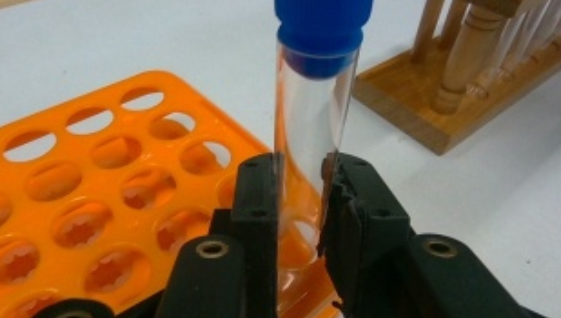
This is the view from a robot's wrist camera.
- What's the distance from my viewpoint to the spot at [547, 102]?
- 258 millimetres.
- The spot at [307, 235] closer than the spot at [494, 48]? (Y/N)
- Y.
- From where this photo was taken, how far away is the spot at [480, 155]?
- 219 millimetres.
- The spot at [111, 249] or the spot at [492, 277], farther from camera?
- The spot at [111, 249].
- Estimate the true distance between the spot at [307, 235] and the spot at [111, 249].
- 60 millimetres.
